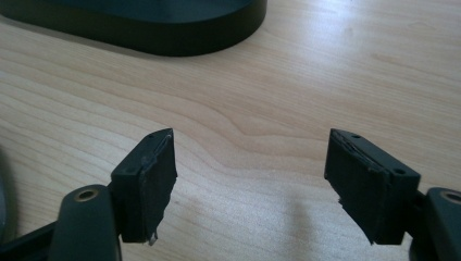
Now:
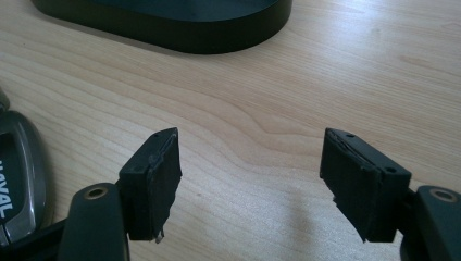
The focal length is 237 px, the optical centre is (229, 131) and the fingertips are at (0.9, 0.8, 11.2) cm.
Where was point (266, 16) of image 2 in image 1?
[242, 17]
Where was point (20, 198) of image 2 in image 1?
out of view
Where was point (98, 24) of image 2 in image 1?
[66, 27]
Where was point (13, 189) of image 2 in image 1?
out of view
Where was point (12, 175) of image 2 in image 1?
out of view
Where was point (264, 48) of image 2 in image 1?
[240, 49]
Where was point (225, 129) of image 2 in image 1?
[203, 133]
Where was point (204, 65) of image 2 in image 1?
[180, 68]
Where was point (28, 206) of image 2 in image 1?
out of view
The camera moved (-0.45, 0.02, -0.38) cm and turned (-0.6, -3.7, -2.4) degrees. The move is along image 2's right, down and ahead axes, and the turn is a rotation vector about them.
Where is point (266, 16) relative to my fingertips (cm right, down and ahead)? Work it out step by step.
Match in image 1: (242, 17)
Lens distortion: small
Corrected for the turn = (242, 17) rotated by (0.6, 3.7, 2.4) degrees = (262, 14)
Shift in x = 262 − 266 = -4 px, too small to triangulate
Depth ≈ 18.3 cm
Right of the camera = (x − centre x) × depth / focal length = (266 − 229) × 18.3 / 237 = 2.9 cm
Down from the camera = (y − centre y) × depth / focal length = (16 − 131) × 18.3 / 237 = -8.9 cm
From the fingertips = (right, down, depth) − fingertips = (2.9, -8.9, 18.3) − (0.9, 0.8, 11.2) = (2.0, -9.7, 7.1) cm
Would closing now pinch that exact spot? no
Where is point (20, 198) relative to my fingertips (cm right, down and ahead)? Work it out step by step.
Match in image 1: out of view, so can't triangulate
Depth ≈ 12.5 cm
Right of the camera ≈ -11.2 cm
Down from the camera ≈ 3.6 cm
From the fingertips = (right, down, depth) − fingertips = (-11.2, 3.6, 12.5) − (0.9, 0.8, 11.2) = (-12.1, 2.8, 1.3) cm
Would closing now pinch that exact spot? no
